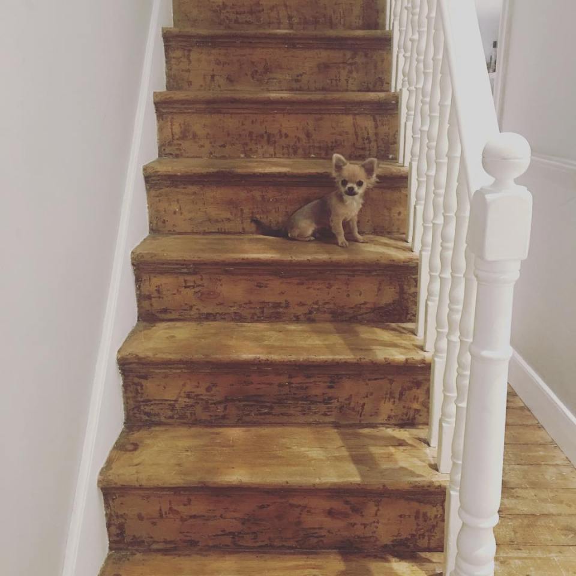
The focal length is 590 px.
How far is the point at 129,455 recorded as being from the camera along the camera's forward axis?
153 centimetres

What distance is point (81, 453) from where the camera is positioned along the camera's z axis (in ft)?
4.59

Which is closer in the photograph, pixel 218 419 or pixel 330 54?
pixel 218 419

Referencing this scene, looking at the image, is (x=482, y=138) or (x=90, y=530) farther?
(x=90, y=530)

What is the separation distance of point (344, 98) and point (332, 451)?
4.10ft

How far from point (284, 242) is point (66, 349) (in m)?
0.85

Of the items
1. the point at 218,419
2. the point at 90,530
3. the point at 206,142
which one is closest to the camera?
the point at 90,530

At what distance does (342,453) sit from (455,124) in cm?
86

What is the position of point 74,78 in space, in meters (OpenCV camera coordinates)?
(-0.50, -0.49, 1.38)

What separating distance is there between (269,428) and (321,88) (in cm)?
140

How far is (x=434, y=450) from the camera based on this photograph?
1.54 m

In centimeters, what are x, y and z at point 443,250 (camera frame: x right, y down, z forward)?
(38, -9, 144)

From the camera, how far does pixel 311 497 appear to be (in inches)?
57.9

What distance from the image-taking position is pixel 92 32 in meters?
1.52

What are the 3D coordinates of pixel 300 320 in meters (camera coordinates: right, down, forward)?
(0.04, 0.10, 1.88)

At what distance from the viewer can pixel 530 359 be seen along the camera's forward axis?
8.24ft

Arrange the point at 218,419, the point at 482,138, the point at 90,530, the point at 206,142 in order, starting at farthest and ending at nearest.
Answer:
1. the point at 206,142
2. the point at 218,419
3. the point at 90,530
4. the point at 482,138

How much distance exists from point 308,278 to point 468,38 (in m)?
0.82

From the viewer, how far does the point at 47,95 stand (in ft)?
3.98

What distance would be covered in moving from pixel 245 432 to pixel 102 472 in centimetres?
39

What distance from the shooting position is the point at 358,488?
1.44m

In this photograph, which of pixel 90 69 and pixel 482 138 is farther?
pixel 90 69

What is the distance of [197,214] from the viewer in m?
2.06
